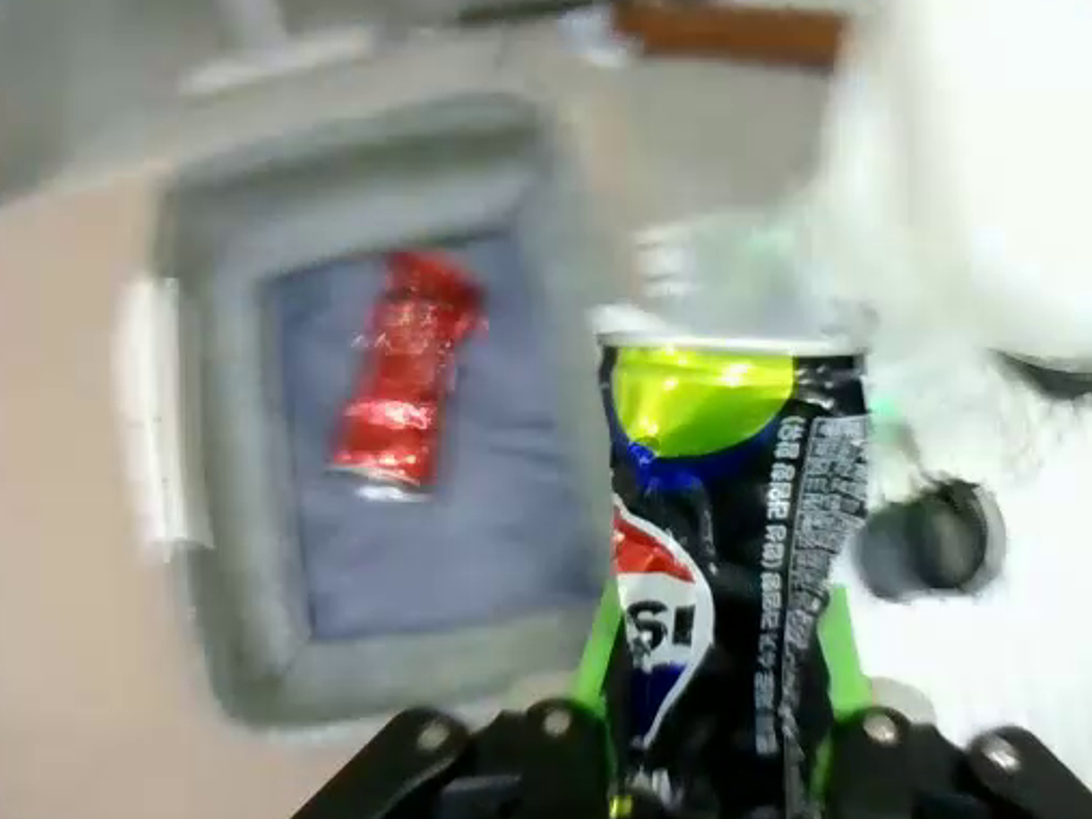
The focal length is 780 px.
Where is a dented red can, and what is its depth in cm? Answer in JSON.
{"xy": [403, 369], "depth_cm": 38.2}
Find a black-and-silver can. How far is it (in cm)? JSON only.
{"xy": [726, 563], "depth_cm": 12.4}
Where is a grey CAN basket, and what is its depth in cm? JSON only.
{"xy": [231, 563], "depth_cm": 35.2}
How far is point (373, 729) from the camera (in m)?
0.292
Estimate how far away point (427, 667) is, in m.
0.365
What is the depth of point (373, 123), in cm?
35.2
